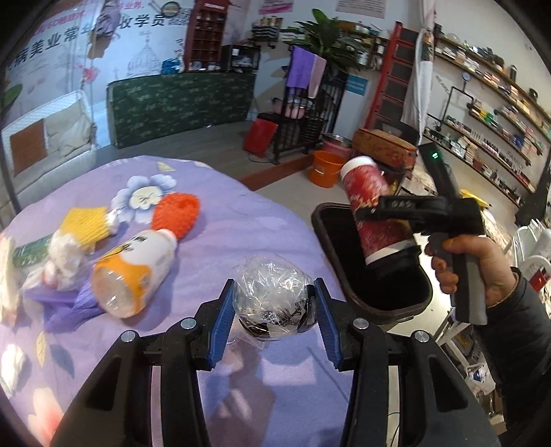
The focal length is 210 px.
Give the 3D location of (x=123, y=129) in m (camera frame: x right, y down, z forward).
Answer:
(-1.537, -1.016, 1.526)

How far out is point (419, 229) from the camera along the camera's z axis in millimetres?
220

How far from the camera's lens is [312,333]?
0.633ft

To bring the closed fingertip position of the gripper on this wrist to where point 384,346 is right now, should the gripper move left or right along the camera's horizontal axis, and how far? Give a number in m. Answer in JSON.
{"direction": "right", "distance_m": 0.037}

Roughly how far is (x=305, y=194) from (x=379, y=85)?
1355 millimetres

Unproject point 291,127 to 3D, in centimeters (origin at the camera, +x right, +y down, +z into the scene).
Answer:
(12.4, -88.4, 164.5)

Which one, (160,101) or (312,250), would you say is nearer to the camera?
(312,250)

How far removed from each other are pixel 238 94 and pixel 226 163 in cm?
152.3

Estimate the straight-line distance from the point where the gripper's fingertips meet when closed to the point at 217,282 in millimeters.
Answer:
117

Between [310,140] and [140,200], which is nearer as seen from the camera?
[140,200]

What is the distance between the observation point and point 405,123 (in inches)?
59.18

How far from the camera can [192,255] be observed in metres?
0.26

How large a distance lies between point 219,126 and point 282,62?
1198mm

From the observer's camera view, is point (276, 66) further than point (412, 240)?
Yes

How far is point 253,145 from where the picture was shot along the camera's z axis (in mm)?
1751

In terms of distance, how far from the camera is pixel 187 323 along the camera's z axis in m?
0.07

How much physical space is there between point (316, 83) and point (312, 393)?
6.248 ft

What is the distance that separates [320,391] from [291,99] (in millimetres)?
1677

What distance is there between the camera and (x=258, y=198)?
1.178ft

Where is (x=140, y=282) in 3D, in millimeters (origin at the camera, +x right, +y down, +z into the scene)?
(-116, 44, 149)

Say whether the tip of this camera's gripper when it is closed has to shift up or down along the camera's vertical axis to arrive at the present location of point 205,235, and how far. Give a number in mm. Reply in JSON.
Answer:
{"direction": "up", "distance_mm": 28}

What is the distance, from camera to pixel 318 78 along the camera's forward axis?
1.39 m

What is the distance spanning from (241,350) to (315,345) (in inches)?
2.84

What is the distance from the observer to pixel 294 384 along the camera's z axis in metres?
0.15

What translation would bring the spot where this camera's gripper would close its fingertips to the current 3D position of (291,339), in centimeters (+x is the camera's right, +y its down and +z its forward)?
(1.5, 7.0, 5.4)

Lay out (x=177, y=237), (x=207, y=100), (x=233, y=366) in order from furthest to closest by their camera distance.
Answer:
(x=207, y=100)
(x=177, y=237)
(x=233, y=366)

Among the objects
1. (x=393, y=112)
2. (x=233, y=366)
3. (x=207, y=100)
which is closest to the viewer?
(x=233, y=366)
